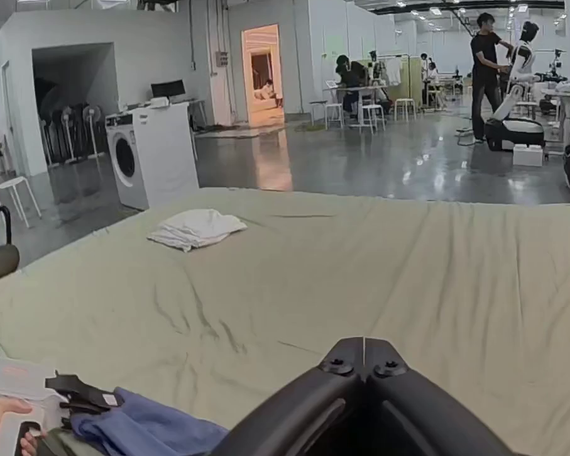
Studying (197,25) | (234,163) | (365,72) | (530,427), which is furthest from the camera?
(197,25)

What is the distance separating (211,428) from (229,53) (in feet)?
27.57

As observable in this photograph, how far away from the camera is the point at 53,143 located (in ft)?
21.87

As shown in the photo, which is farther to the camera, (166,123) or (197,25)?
(197,25)

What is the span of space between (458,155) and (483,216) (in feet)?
10.20

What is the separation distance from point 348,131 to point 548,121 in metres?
3.24

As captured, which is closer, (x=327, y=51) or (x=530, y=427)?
(x=530, y=427)

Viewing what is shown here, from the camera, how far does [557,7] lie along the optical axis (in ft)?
15.43

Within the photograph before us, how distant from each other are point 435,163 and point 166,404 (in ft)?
11.59

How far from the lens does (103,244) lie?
1156mm

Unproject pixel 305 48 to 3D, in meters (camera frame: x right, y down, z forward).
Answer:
(0.295, -3.694, 6.774)

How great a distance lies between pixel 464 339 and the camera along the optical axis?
526 millimetres

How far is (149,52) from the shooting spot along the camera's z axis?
277.31 inches

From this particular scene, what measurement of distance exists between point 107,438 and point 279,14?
26.192 feet

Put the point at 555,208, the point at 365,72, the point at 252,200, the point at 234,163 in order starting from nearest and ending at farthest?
the point at 555,208 < the point at 252,200 < the point at 234,163 < the point at 365,72

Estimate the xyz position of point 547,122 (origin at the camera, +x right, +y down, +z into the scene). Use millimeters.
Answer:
(3212, -1265, 3436)

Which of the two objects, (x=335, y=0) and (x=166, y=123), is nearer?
(x=166, y=123)

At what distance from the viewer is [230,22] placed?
7349 millimetres

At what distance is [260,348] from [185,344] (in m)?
0.14

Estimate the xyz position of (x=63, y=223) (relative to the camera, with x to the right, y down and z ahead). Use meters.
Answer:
(-2.141, 0.016, 3.068)

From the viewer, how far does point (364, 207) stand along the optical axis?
1162mm

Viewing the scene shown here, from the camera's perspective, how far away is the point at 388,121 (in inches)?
247.91

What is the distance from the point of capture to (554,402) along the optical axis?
0.36 m
